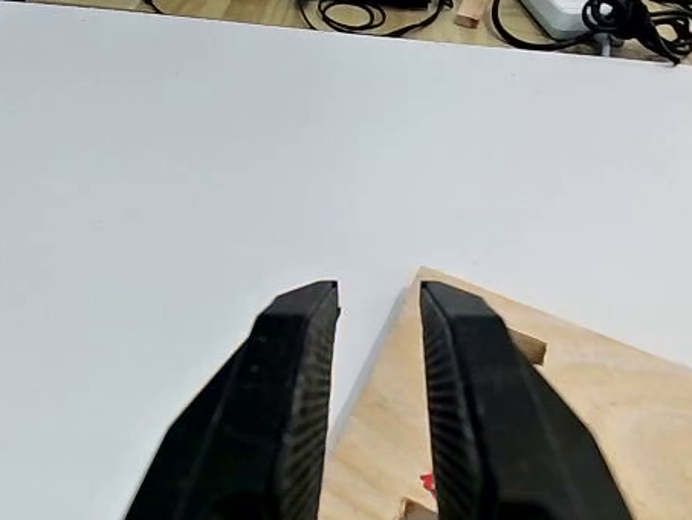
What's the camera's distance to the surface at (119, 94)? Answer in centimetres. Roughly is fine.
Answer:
39cm
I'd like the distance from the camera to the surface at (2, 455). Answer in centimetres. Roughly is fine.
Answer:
21cm
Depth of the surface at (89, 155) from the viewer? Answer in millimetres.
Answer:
339mm
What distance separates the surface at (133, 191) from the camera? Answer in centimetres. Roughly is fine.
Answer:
32cm
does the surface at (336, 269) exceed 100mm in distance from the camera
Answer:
yes
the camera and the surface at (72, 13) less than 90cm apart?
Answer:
yes
